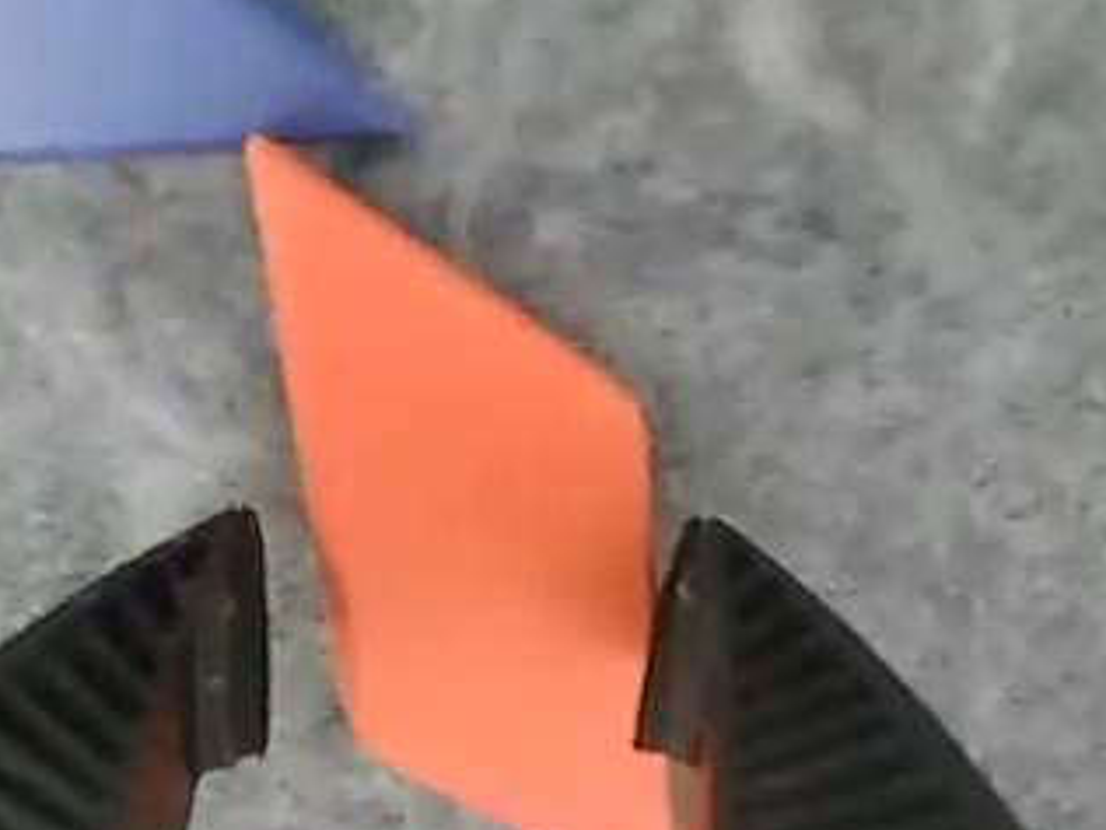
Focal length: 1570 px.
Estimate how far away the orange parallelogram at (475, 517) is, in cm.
12.0
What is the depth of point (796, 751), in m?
0.098
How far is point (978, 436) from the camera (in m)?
0.127
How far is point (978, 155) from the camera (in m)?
0.119
